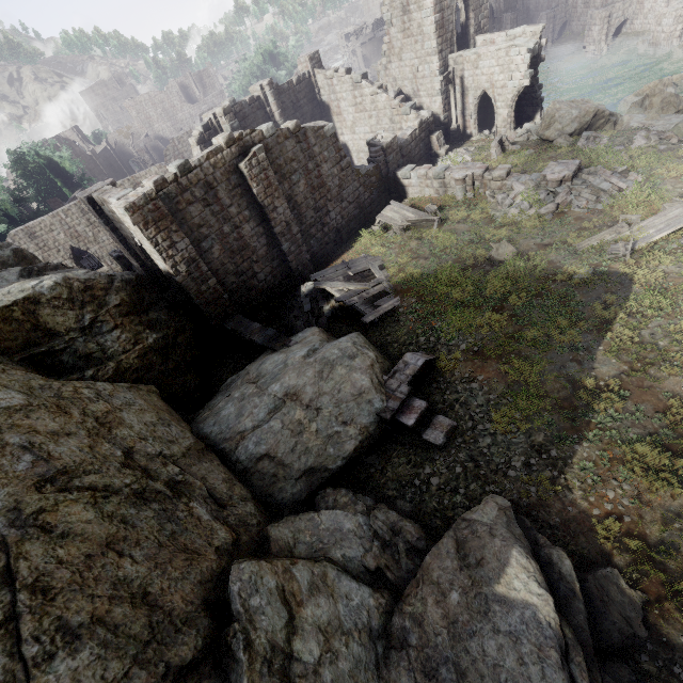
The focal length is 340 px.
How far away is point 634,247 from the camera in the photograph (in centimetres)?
1202

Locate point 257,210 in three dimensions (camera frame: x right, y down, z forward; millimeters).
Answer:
(-3910, -6101, 15938)

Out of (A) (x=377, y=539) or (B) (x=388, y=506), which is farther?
(B) (x=388, y=506)

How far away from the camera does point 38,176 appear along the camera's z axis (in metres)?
46.0

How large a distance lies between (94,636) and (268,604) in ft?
8.02

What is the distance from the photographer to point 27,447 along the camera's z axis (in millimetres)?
6535

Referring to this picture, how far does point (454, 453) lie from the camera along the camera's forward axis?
924 centimetres

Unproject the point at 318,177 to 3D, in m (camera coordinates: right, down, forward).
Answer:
(-1.20, -8.59, 17.91)

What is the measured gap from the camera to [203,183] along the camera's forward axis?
13805mm

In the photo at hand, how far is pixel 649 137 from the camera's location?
54.7ft

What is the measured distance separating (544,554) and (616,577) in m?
1.41

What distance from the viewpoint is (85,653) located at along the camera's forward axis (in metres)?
4.30

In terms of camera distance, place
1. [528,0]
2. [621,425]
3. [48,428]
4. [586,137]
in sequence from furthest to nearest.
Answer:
[528,0]
[586,137]
[621,425]
[48,428]

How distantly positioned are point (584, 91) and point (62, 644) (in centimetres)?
4937

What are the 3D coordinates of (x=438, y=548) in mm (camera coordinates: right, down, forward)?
(1902, 4067, 6727)

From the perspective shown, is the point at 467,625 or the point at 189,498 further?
the point at 189,498

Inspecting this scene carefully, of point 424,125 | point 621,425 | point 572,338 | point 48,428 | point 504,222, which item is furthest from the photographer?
point 424,125

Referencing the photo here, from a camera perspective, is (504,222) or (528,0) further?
(528,0)

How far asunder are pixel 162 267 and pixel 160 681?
13.2m

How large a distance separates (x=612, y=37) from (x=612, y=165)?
39907mm

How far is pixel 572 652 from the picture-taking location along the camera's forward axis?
5059 mm

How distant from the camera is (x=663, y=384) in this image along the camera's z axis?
339 inches

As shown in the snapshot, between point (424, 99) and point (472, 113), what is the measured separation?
12.9ft
